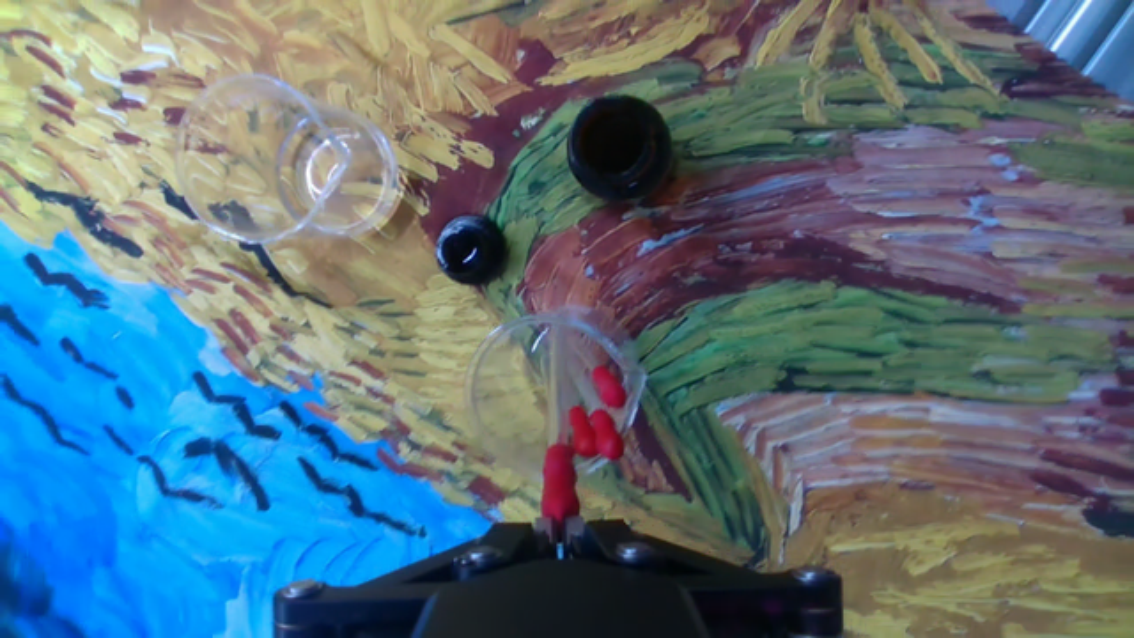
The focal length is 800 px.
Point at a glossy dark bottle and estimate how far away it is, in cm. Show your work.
Location: (621, 147)
Opposite edges: (567, 147), (670, 147)
Apparent size = 670 - 567 = 103 px
Physical size ≈ 5.3 cm
Distance from the camera = focal length × physical size / apparent size = 800 × 5.3 / 103 = 41.2 cm
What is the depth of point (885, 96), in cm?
46.5
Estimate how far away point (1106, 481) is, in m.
0.468
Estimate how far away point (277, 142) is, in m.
0.518
